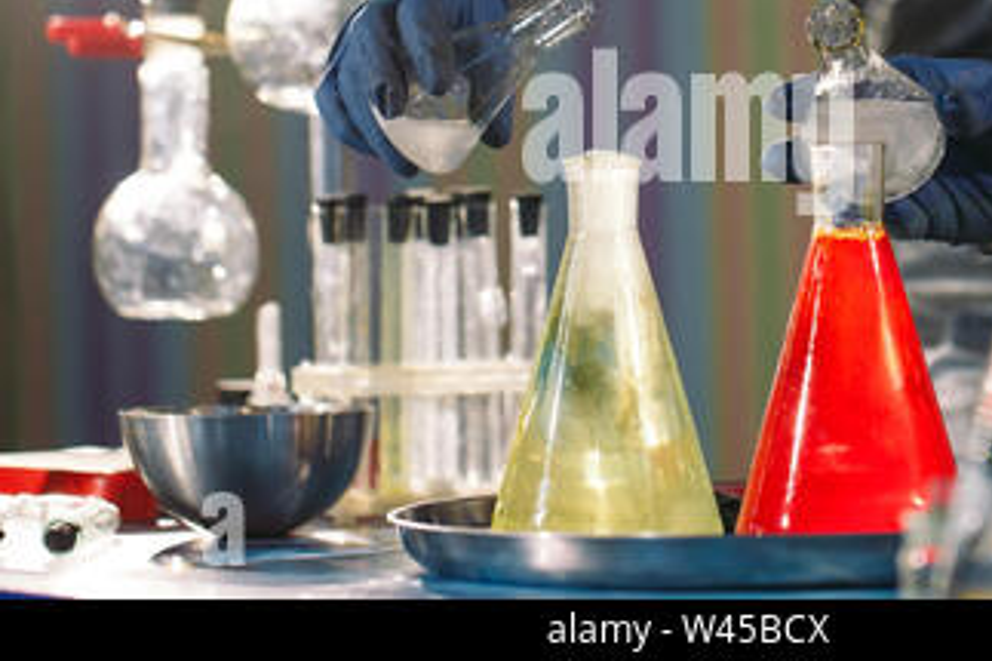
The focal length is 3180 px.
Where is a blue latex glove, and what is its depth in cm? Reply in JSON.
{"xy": [965, 161], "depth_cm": 153.2}
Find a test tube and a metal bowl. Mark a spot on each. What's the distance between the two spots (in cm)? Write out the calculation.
Test tube: pixel (394, 339), depth: about 191.9 cm
Metal bowl: pixel (247, 459), depth: about 149.4 cm
Difference in the image plane: about 4.5 cm
Depth difference = 191.9 - 149.4 = 42.5 cm
Straight-line distance = sqrt(difference in the image plane^2 + depth difference^2) = sqrt(4.5^2 + 42.5^2) = 42.7 cm
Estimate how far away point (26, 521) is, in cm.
148.4
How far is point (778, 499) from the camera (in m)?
1.306
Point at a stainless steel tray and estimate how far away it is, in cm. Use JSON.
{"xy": [640, 554], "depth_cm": 123.9}
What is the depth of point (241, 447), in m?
1.492
